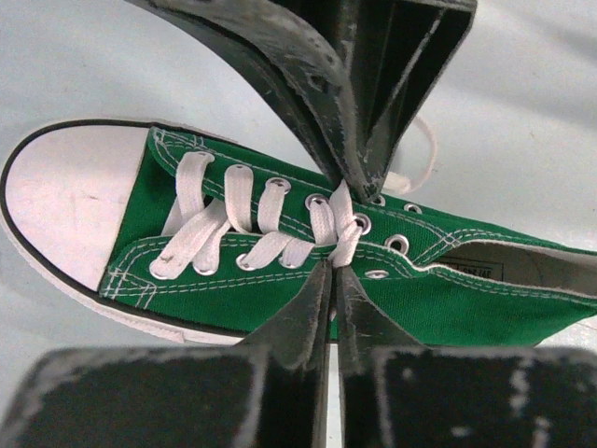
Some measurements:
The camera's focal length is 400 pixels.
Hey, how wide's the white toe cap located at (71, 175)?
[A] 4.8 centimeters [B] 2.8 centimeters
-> A
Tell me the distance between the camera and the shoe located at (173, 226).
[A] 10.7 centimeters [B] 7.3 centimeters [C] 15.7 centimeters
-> C
